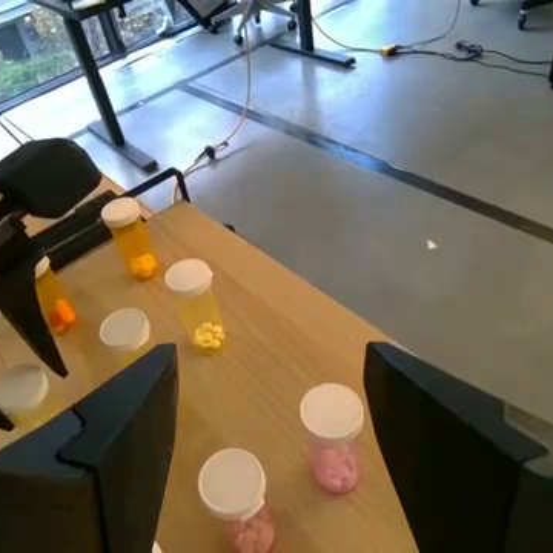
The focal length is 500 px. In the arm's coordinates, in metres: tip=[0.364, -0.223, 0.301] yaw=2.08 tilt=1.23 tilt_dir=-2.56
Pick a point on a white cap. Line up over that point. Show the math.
White cap: at (231, 475)
Going straight down, the gripper lands: below the picture
Offset right in the picture ≈ -0.031 m
Offset up in the picture ≈ 0.027 m
Picture right, in the arm's axes = (cos(yaw), sin(yaw)) = (cos(2.08), sin(2.08)) = (-0.487, 0.873)
Picture up, in the arm's axes = (-sin(yaw), cos(yaw)) = (-0.873, -0.487)
Move = offset right * picture right + offset up * picture up = -0.031 * (-0.487, 0.873) + 0.027 * (-0.873, -0.487) = (-0.008, -0.040) m
New position = tip + move = (0.364, -0.223) + (-0.008, -0.040) = (0.356, -0.263) m
Length of the move = sqrt((-0.008)^2 + (-0.040)^2) = 0.041 m
Lined up to begin with (within 0.02 m)? 0.041 >= 0.02, so no
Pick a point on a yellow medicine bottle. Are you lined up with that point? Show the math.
Yellow medicine bottle: at (122, 212)
Going straight down, the gripper lands: below the picture
Offset right in the picture ≈ -0.107 m
Offset up in the picture ≈ 0.221 m
Picture right, in the arm's axes = (cos(yaw), sin(yaw)) = (cos(2.08), sin(2.08)) = (-0.487, 0.873)
Picture up, in the arm's axes = (-sin(yaw), cos(yaw)) = (-0.873, -0.487)
Move = offset right * picture right + offset up * picture up = -0.107 * (-0.487, 0.873) + 0.221 * (-0.873, -0.487) = (-0.141, -0.201) m
New position = tip + move = (0.364, -0.223) + (-0.141, -0.201) = (0.223, -0.424) m
Length of the move = sqrt((-0.141)^2 + (-0.201)^2) = 0.246 m
Lined up (within 0.02 m)? 0.246 >= 0.02, so no
